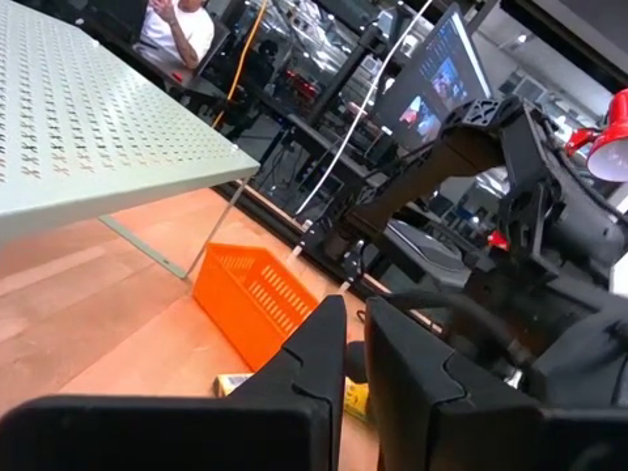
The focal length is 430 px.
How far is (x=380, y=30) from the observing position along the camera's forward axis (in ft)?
4.832

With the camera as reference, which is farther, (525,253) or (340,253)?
(340,253)

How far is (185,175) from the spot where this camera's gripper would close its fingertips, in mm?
176

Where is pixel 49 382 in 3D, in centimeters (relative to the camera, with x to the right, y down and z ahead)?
(-16.4, 9.1, 25.7)

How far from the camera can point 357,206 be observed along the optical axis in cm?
70.4

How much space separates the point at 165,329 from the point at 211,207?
394 mm

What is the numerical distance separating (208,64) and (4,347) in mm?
2755

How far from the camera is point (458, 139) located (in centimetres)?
50.0

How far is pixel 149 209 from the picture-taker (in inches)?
22.47

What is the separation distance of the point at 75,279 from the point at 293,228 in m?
0.553

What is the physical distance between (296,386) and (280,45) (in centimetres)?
353.8

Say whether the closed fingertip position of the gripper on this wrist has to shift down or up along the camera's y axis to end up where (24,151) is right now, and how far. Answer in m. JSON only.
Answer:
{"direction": "up", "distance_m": 0.052}

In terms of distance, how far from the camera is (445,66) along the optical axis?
1349 mm

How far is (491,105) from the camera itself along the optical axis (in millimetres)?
467

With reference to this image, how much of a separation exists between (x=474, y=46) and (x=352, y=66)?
1.318 ft

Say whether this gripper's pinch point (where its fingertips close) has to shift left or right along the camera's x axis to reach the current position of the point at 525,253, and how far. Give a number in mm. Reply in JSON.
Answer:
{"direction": "right", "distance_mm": 131}

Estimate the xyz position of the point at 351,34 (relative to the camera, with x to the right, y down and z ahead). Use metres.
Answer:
(0.285, -1.538, 3.252)

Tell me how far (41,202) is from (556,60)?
418.5 cm

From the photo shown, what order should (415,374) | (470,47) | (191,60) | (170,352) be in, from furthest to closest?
(191,60) > (470,47) > (170,352) > (415,374)

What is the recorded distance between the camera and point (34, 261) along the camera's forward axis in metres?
0.338

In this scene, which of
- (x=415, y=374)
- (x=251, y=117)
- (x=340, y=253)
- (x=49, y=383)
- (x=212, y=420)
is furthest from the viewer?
(x=251, y=117)

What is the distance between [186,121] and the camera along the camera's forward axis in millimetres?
403

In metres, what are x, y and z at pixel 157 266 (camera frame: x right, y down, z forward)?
(-0.172, 0.034, 0.462)

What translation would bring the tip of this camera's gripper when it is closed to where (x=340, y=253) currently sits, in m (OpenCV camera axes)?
(0.040, 0.012, 0.674)

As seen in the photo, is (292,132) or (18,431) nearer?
(18,431)

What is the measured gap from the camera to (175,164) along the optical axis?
0.262 m

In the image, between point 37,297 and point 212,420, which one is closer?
point 212,420
